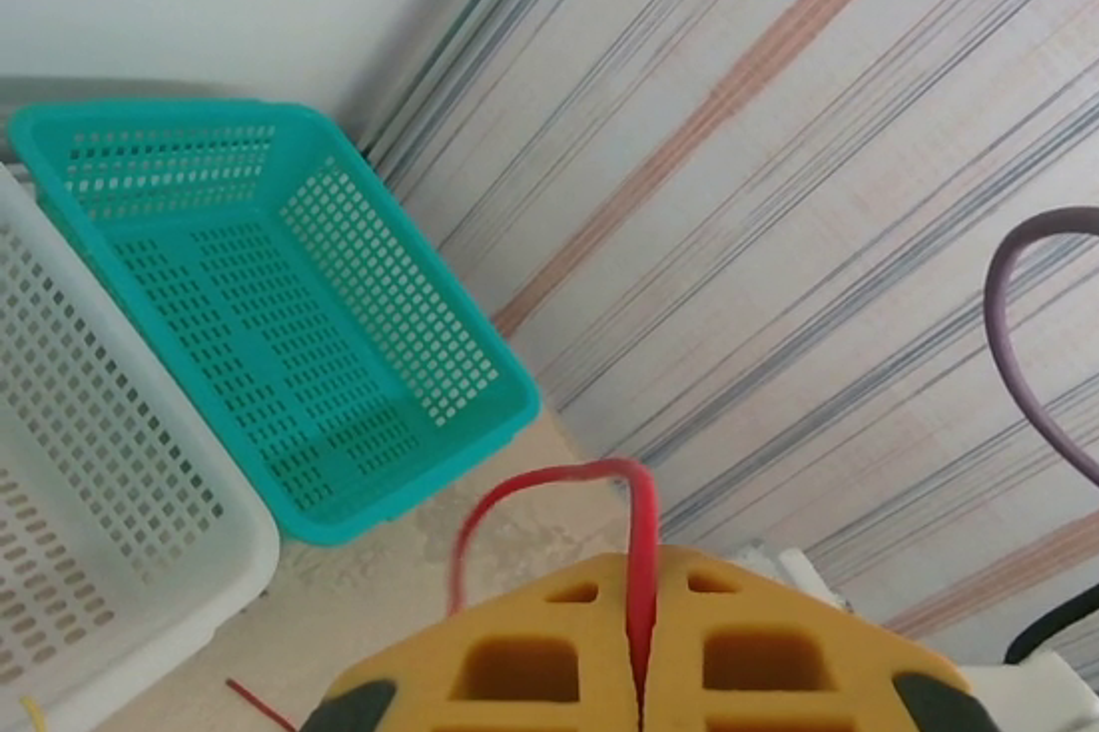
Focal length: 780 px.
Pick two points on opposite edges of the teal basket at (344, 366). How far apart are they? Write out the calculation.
Physical size: about 35.2 cm
Edge pixels: (145, 102), (434, 490)
Apparent size = sqrt((434 - 145)^2 + (490 - 102)^2) = 484 px
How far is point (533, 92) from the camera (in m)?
0.829
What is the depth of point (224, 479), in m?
0.431
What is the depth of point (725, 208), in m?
0.774
